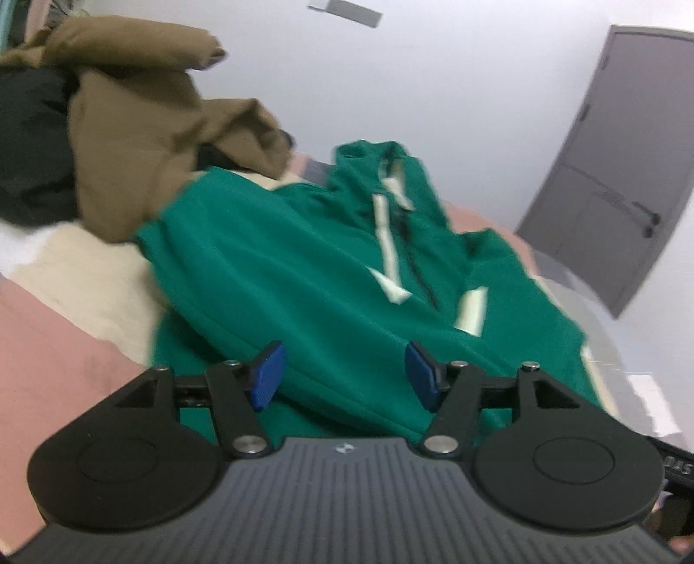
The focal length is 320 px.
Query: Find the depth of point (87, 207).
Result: 0.258 meters.
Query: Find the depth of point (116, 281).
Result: 0.240 meters.
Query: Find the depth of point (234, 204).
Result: 0.277 meters.
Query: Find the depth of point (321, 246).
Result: 0.278 meters.
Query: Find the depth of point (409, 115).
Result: 1.650 meters.
